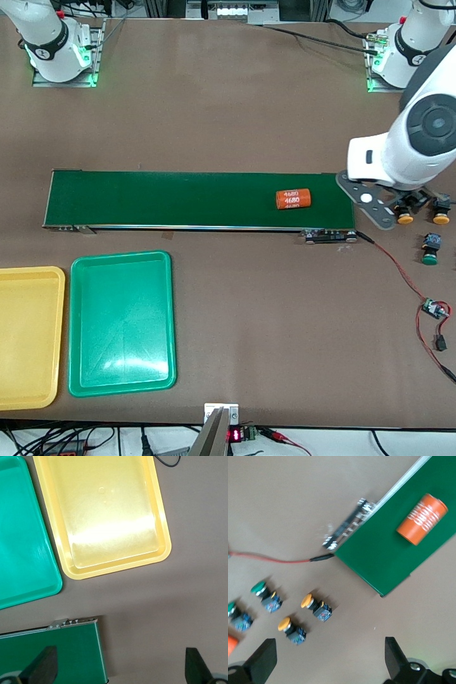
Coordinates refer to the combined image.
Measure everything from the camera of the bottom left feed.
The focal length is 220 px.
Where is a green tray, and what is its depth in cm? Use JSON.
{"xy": [1, 532], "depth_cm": 52.8}
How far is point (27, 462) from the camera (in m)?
0.516
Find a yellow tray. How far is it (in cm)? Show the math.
Location: (102, 503)
Edges: (47, 511), (158, 487)
Size in pixels = sqrt((158 - 47)^2 + (511 - 487)^2) = 114 px
Physical size ≈ 26.5 cm
Distance from the camera = focal length * physical size / size in pixels = 220 * 26.5 / 114 = 51.1 cm
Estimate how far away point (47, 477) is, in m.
0.504
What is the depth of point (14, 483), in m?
0.517
